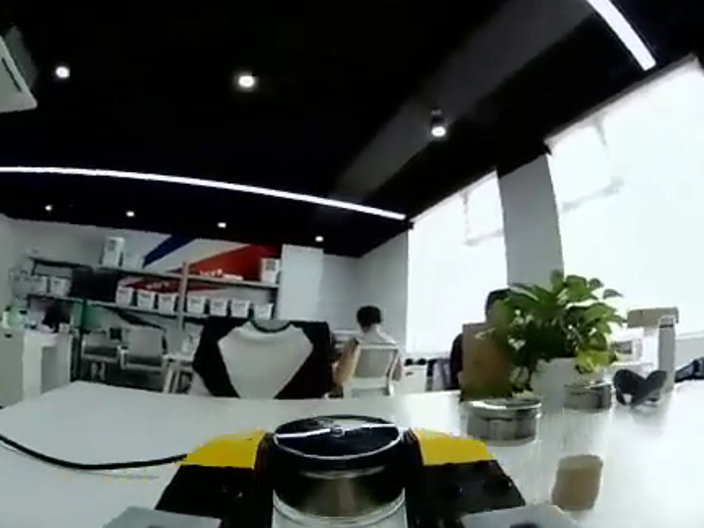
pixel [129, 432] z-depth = 15.4 inches.
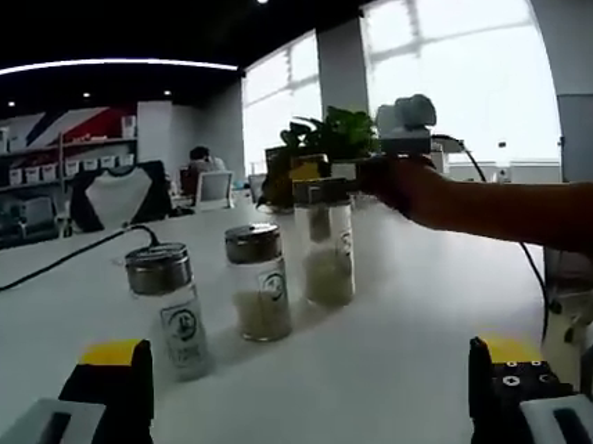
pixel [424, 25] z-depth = 78.7 inches.
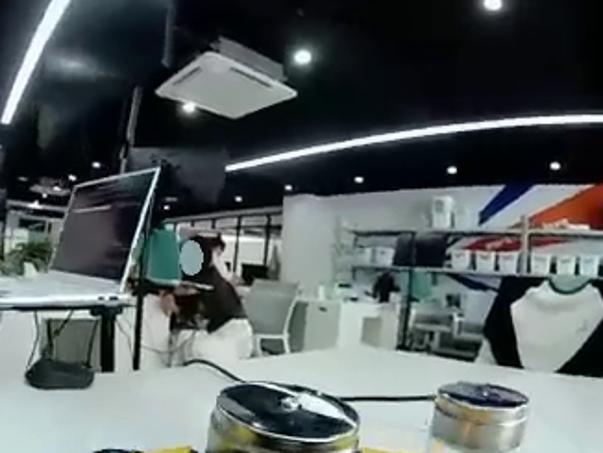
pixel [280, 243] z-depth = 231.3 inches.
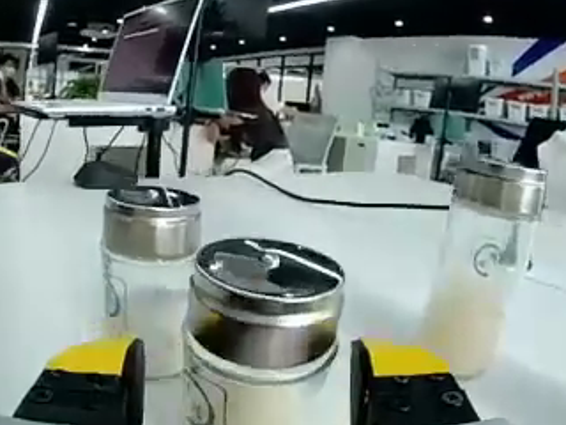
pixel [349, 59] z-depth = 211.3 inches.
